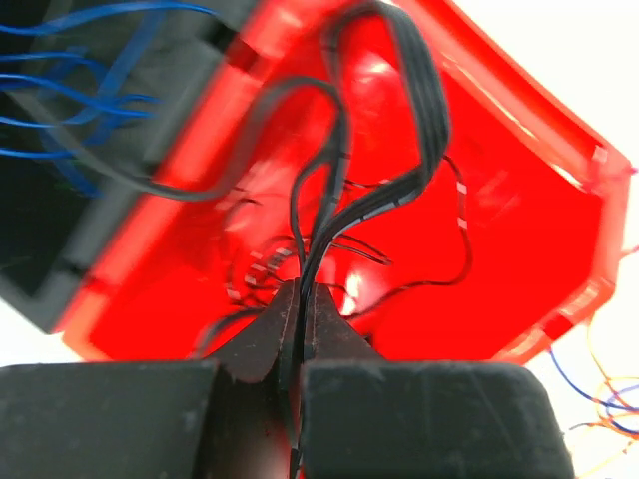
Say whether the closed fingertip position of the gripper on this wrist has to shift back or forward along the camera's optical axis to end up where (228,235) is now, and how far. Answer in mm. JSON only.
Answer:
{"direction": "forward", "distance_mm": 47}

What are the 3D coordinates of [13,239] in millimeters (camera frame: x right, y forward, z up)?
(-120, 150, 2)

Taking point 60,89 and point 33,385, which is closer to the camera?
point 33,385

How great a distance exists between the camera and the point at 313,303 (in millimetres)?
115

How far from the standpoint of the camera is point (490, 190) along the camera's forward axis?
0.565 ft

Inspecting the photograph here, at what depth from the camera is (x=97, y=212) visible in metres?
0.129

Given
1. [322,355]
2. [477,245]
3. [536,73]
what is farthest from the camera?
[477,245]

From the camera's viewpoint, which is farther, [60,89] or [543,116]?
[60,89]

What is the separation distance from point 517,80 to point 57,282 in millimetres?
170

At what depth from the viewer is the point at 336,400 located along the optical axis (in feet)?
0.103

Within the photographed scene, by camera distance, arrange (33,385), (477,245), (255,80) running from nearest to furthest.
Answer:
(33,385) → (255,80) → (477,245)

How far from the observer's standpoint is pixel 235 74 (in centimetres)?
10.3

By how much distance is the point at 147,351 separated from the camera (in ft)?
0.503

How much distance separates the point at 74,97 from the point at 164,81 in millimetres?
42

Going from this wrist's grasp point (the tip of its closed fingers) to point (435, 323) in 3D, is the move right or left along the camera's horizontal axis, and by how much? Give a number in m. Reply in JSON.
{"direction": "right", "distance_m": 0.062}

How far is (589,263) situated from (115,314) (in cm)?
16.1

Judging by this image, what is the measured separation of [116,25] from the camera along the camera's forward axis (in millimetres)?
171

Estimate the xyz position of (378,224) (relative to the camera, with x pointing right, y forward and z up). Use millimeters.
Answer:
(27, 185, 10)

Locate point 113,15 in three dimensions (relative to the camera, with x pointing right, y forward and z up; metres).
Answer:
(-0.092, 0.170, 0.101)

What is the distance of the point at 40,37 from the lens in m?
0.171

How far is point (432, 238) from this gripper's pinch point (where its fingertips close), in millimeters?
70

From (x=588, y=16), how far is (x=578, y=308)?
0.118 metres

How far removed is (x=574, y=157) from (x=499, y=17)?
0.072 metres

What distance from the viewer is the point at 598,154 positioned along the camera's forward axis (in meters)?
0.122

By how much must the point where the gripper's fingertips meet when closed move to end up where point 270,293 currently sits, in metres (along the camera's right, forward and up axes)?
(-0.021, 0.052, -0.009)

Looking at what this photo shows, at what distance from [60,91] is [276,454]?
18.7cm

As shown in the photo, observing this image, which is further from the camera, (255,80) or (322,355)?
(255,80)
